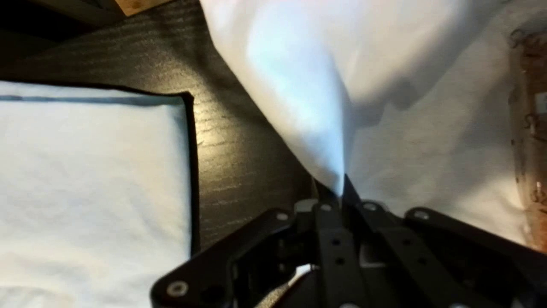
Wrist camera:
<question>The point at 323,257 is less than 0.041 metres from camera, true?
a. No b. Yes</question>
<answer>a</answer>
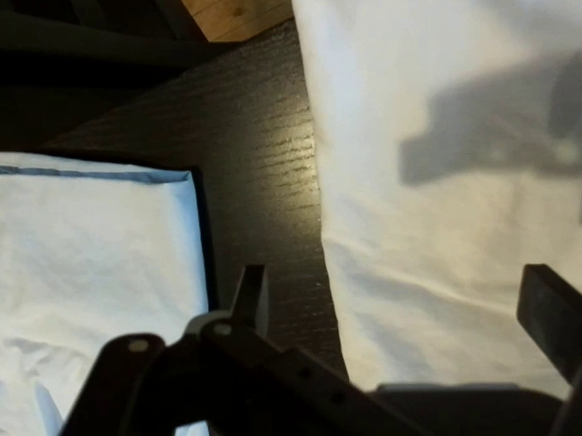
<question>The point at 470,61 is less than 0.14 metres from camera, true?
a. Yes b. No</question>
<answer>b</answer>
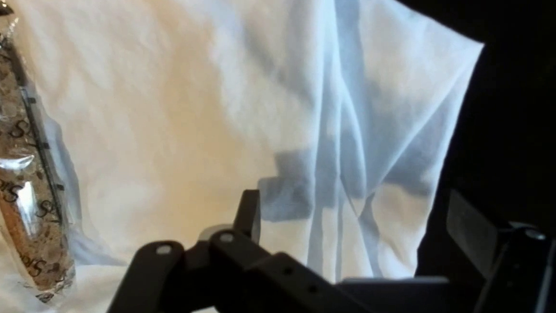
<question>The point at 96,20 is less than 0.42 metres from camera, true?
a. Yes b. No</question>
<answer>a</answer>
